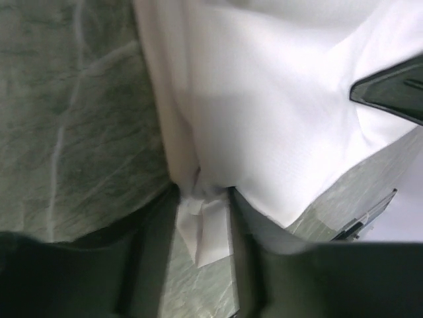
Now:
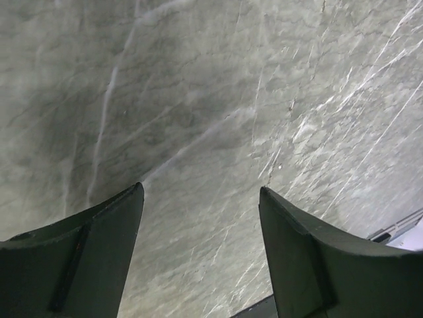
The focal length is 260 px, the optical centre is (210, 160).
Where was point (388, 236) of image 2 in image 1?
[361, 224]
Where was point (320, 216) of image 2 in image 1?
[298, 222]
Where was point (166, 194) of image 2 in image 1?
hidden
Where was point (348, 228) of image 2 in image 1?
[325, 224]
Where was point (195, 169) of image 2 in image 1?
hidden
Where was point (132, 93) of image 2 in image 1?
[86, 150]
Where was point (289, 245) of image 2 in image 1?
on the gripper
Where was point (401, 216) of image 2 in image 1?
[372, 205]
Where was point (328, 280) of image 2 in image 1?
on the gripper
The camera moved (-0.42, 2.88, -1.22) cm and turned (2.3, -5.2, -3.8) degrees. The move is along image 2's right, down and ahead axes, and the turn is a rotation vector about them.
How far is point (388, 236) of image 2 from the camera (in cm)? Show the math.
Match in image 1: (361, 224)
Lens distortion: small
With the camera's turn undone = (361, 224) rotated by (-2.3, 5.2, 3.8) degrees = (391, 251)
Disparity in y = 251 − 236 = 15 px
Pixels from centre = 251 − 160 = 91 px
Depth = (focal length × move down − pixels from centre × move ahead) ÷ disparity = (260 × 2.88 − 91 × (-1.22)) ÷ 15 = (748.8 − (-111.02)) ÷ 15 = 859.82 ÷ 15 = 57.3 cm
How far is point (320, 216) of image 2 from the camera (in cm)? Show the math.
Match in image 1: (298, 222)
Lens distortion: small
With the camera's turn undone = (298, 222) rotated by (-2.3, 5.2, 3.8) degrees = (321, 242)
Disparity in y = 242 − 216 = 26 px
Pixels from centre = 242 − 160 = 82 px
Depth = (focal length × move down − pixels from centre × move ahead) ÷ disparity = (260 × 2.88 − 82 × (-1.22)) ÷ 26 = (748.8 − (-100.04)) ÷ 26 = 848.84 ÷ 26 = 32.6 cm
